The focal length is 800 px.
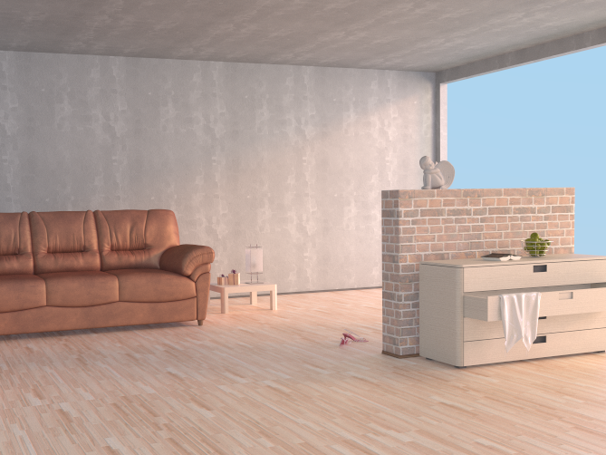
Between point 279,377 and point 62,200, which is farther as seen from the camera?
point 62,200

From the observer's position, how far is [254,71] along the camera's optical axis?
8555 mm

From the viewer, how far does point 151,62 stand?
806 cm

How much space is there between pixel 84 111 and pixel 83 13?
1782 mm

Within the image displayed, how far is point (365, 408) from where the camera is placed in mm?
3845

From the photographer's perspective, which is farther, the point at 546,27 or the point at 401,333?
the point at 546,27

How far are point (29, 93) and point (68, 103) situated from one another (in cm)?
37

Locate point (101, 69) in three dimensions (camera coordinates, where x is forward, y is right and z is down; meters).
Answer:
(7.83, -1.98, -1.55)

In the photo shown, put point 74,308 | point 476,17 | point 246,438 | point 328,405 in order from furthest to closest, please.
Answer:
point 476,17 > point 74,308 > point 328,405 > point 246,438

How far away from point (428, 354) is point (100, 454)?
2449 millimetres

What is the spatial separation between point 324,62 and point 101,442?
606cm

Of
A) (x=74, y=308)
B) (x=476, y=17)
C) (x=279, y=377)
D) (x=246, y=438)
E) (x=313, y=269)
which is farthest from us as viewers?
(x=313, y=269)

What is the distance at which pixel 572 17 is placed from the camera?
692cm

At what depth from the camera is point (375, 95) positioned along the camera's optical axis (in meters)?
9.21

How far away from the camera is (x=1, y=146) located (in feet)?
24.3

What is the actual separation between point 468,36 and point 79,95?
12.2 feet

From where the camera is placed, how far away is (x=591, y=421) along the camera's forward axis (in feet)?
11.8

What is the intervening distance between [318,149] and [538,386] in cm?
503

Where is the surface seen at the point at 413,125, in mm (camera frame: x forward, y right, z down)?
(9447, 1264, -1168)

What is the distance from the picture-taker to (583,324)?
16.8ft

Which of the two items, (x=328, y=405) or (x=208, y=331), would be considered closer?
(x=328, y=405)

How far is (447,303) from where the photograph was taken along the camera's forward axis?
4.81m

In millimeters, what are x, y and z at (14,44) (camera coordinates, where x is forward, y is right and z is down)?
(7180, -2608, -1655)
